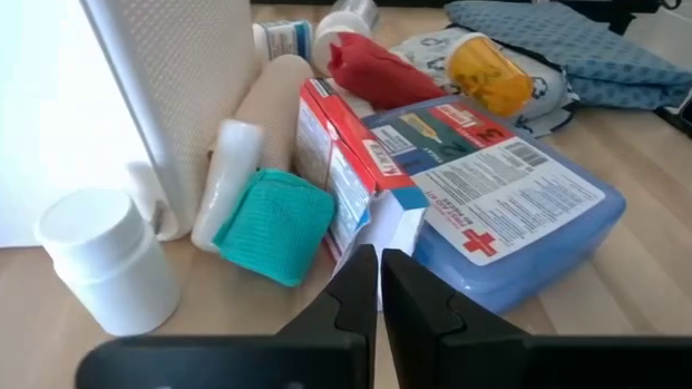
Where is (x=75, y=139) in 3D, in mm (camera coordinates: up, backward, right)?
(27, -180, -136)

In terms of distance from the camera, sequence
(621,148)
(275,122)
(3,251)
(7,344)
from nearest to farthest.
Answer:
(7,344), (3,251), (275,122), (621,148)

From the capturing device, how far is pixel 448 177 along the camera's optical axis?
208 mm

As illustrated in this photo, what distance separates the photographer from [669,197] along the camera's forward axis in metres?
0.274

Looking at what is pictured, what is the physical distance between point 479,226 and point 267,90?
20.5 cm

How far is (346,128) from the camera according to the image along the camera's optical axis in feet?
0.626

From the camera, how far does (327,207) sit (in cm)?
19.7

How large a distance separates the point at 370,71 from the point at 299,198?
0.147 m

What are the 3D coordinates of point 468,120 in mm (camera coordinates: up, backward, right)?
(51, -252, 86)

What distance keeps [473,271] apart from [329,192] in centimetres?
9.2

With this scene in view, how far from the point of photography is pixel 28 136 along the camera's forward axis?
0.176 m

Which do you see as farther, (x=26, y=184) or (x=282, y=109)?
(x=282, y=109)

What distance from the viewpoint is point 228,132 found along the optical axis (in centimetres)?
21.4

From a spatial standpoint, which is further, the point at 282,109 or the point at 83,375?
the point at 282,109

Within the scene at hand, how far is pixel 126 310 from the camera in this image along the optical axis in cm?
16.6

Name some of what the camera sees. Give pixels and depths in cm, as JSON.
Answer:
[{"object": "white bottle", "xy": [93, 255], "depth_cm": 15.3}]

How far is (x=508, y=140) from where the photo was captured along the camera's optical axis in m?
0.236

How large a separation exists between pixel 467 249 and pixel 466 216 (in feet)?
0.067
